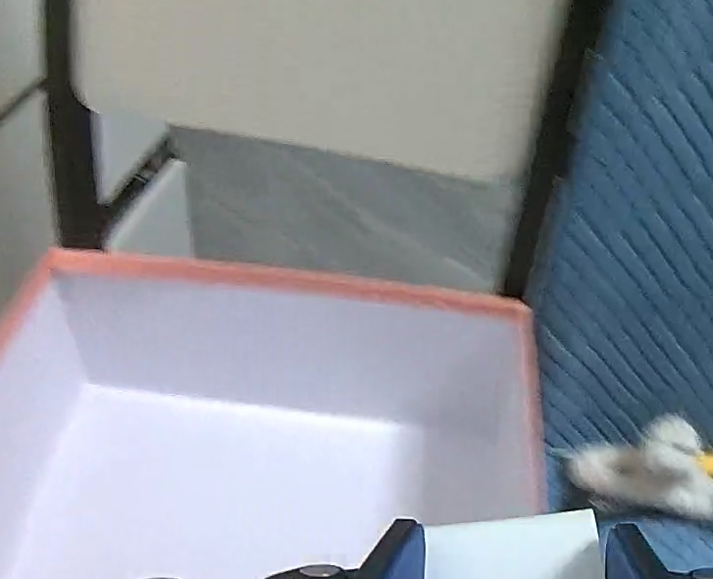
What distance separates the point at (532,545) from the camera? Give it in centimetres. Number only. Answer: 15.0
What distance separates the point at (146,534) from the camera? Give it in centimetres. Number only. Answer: 43.6
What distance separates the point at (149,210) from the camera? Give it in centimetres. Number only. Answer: 92.4
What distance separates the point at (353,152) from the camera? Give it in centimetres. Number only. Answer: 44.0
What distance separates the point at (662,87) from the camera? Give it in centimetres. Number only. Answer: 35.1
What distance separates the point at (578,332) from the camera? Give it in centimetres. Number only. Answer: 44.2
